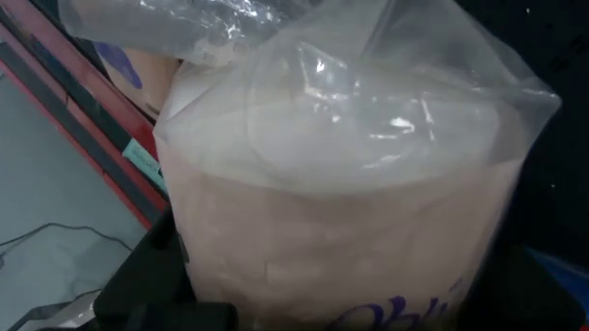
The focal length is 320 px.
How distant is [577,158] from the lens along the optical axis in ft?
1.238

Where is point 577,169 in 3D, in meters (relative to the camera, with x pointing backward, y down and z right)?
(-0.382, 0.005, 0.344)

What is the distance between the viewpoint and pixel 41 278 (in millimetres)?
1123

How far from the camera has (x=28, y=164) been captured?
1216 millimetres

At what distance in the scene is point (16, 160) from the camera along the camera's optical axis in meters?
1.209

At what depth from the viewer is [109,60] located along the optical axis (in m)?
0.364

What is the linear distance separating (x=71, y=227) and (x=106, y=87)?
1.019 metres

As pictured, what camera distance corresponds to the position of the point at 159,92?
1.139 feet

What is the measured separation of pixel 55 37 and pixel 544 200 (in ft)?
2.426

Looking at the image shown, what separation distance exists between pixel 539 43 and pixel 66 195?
57.90 inches

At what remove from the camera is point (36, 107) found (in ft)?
4.204

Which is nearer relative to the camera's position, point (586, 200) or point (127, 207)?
point (586, 200)

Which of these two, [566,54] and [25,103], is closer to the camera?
[566,54]

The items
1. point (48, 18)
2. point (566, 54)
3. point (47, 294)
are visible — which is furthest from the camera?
point (47, 294)

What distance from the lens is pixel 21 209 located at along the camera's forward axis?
1.167 m

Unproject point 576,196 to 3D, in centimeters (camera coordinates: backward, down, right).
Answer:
(-39.5, 3.9, 35.4)

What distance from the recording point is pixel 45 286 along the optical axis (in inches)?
44.08

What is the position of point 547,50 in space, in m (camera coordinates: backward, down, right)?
(-0.344, -0.126, 0.276)

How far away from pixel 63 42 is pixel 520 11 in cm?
60.0

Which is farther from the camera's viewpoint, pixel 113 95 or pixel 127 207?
pixel 127 207

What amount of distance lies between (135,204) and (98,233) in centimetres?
19.2

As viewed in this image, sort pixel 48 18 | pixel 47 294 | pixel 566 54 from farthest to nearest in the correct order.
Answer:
1. pixel 47 294
2. pixel 48 18
3. pixel 566 54

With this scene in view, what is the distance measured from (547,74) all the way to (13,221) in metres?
1.570
